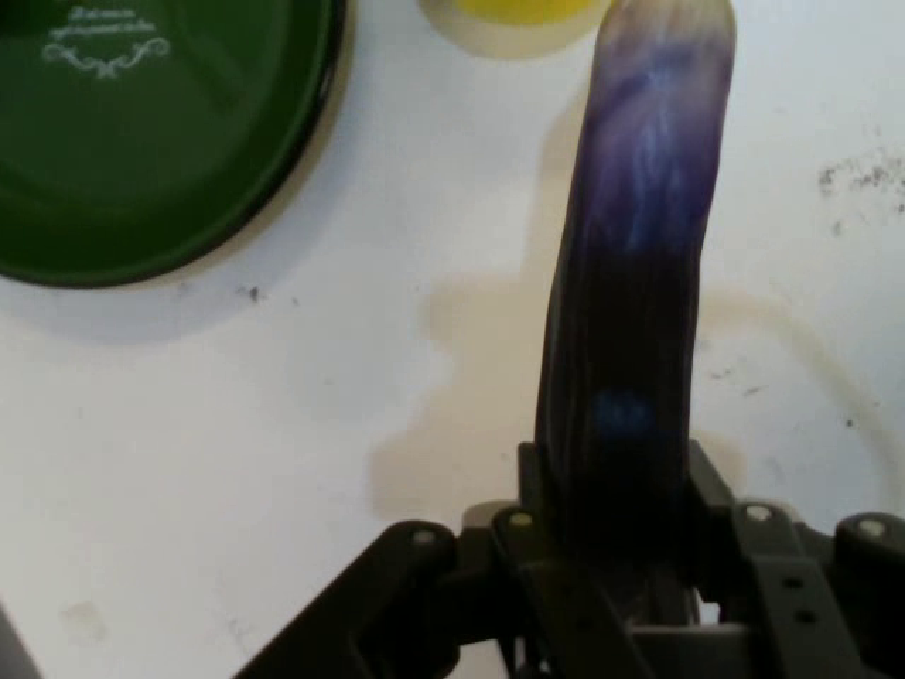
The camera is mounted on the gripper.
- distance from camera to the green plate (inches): 13.5
